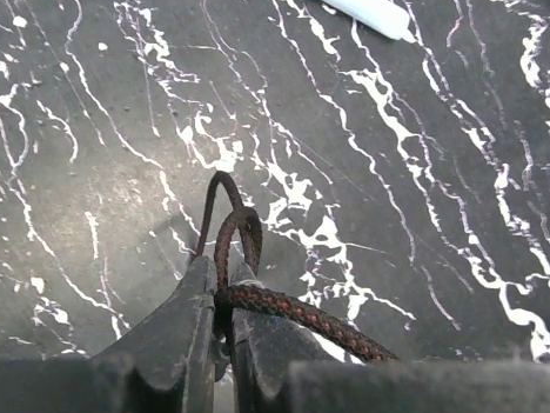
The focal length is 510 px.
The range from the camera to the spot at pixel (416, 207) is 38 cm.
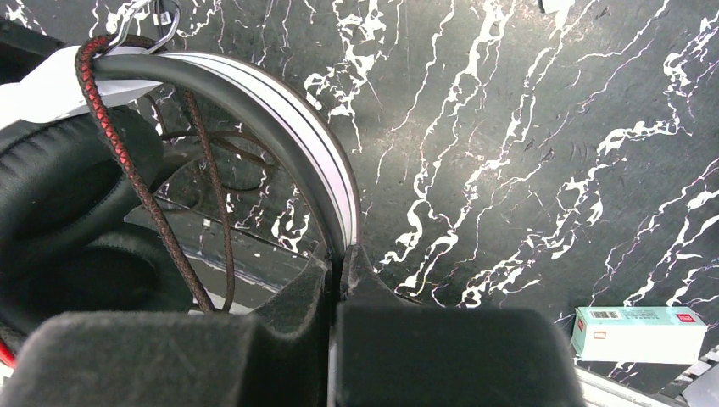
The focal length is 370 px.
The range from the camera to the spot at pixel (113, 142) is 13 cm.
